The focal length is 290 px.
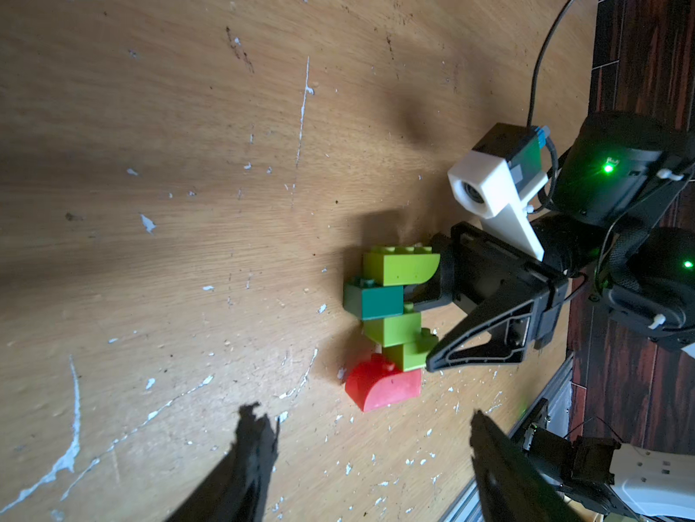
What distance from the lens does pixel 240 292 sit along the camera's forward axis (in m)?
0.171

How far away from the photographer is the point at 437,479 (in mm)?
333

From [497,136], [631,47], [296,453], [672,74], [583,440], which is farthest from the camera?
[631,47]

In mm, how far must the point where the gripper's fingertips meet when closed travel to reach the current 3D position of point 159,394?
116

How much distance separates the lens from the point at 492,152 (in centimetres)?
17.2

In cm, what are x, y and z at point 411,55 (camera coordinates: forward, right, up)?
(23.6, 5.3, 15.6)

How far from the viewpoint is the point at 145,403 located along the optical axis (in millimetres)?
149

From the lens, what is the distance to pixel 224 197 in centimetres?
16.1

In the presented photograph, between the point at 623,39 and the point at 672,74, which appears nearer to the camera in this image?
the point at 672,74

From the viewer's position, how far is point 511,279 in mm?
201

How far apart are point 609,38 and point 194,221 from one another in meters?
0.831

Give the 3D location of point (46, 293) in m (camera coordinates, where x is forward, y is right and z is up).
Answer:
(0.124, -0.119, -0.012)

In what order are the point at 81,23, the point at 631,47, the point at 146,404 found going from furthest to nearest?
the point at 631,47 → the point at 146,404 → the point at 81,23

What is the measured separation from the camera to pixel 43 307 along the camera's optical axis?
12.4 cm

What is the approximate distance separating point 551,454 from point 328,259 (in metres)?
0.520

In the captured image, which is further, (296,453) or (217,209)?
(296,453)

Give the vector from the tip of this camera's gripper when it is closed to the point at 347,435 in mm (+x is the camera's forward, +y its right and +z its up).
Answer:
(141, -6, -81)

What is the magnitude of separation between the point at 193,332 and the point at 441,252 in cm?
18.2

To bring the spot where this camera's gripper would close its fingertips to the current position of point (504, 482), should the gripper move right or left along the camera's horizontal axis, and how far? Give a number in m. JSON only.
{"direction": "right", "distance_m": 0.032}

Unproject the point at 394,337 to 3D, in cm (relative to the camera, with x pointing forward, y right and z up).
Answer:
(21.4, 3.6, -5.3)

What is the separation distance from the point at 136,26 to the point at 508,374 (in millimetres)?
528

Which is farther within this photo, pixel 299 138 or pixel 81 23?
pixel 299 138

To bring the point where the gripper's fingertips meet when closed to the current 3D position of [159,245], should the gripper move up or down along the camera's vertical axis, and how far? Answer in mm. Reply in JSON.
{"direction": "up", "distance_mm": 58}

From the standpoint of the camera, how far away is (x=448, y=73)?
26.9 cm

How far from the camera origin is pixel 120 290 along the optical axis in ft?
0.454

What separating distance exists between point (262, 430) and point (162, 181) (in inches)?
4.59

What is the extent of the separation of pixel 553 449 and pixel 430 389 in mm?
337
